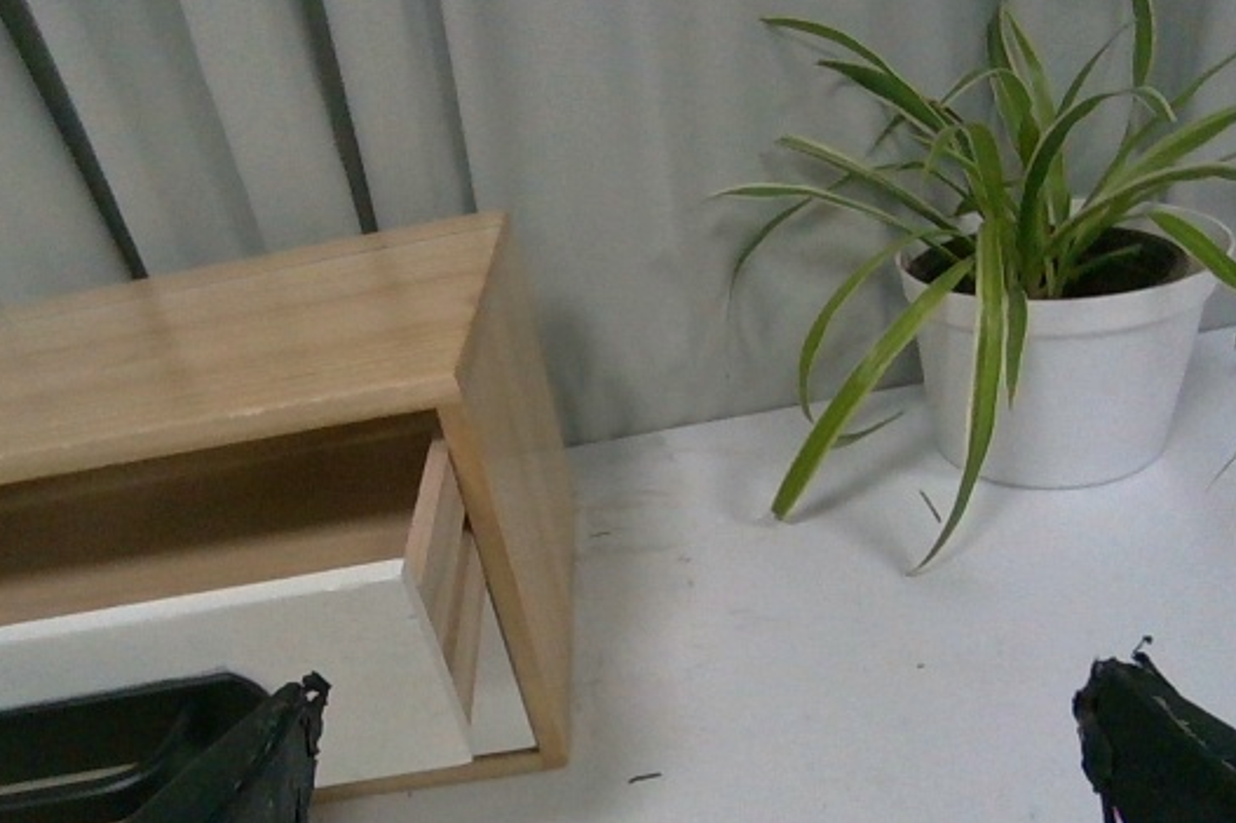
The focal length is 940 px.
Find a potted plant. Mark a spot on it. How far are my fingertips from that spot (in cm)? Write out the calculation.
Where the fingertips would meet: pixel (658, 693), depth ≈ 10.0 cm
Potted plant: pixel (1009, 249), depth ≈ 50.4 cm
Ahead = object depth - fingertip depth = 50.4 - 10.0 = 40.4 cm
Right of the fingertips ≈ 22.2 cm
Down from the fingertips ≈ -14.9 cm
Distance = sqrt(ahead^2 + right^2 + down^2) = sqrt(40.4^2 + 22.2^2 + (-14.9)^2) = 48.4 cm
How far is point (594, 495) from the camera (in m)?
0.65
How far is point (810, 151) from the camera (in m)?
0.58
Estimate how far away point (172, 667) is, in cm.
27.4
